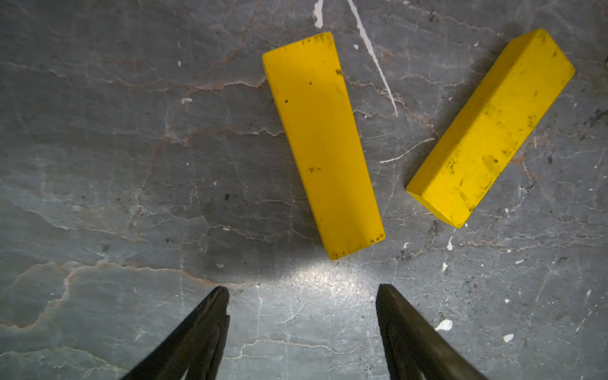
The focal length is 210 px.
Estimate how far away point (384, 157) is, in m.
0.110
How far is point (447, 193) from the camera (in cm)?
10.2
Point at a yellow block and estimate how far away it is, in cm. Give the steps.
Pixel: (530, 73)
Opposite edges: (465, 104), (520, 145)
Span in the image = √((520 - 465)² + (145 - 104)²) = 69 px
True span ≈ 3.2 cm
Distance from the camera = focal length × true span / span in the image = 210 × 3.2 / 69 = 9.7 cm
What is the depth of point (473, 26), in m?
0.106
